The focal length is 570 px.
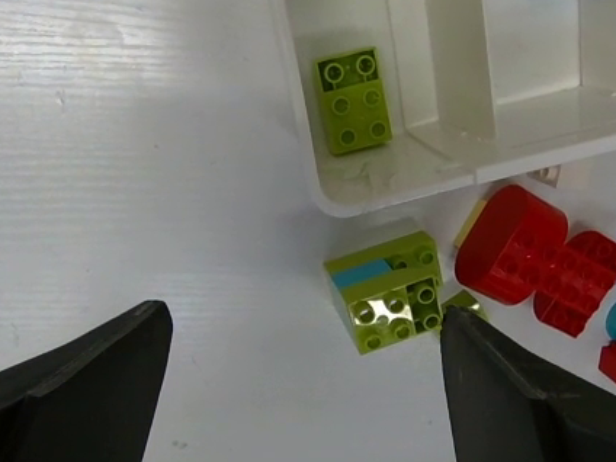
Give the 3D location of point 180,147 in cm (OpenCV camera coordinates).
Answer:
(-6.6, -4.3, 30.0)

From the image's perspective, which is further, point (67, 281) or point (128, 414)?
point (67, 281)

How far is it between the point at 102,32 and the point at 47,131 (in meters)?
0.056

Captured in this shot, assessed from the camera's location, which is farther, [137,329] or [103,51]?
[103,51]

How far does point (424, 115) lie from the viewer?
31.5 centimetres

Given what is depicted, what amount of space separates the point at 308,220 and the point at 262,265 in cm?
3.7

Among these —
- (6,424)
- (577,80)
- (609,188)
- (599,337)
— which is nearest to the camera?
(6,424)

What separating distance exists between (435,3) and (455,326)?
20.6cm

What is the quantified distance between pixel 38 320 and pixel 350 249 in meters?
0.179

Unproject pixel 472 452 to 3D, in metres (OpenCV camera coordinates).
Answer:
(0.033, 0.045, 0.113)

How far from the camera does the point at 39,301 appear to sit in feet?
1.020

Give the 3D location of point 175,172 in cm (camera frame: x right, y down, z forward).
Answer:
(-7.0, -3.1, 30.4)

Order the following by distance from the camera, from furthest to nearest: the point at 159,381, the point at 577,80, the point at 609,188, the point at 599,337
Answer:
1. the point at 599,337
2. the point at 609,188
3. the point at 577,80
4. the point at 159,381

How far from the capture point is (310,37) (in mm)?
292

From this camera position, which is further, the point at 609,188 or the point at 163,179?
the point at 609,188

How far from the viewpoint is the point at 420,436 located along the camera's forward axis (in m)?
0.387

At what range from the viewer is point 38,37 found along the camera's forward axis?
10.77 inches

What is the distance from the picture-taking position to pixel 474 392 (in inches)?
4.39

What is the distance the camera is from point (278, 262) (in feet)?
1.081

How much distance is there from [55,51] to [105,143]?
47 millimetres

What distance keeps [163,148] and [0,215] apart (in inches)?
3.53

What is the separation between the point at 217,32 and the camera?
28.7 centimetres

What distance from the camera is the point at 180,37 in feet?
0.934
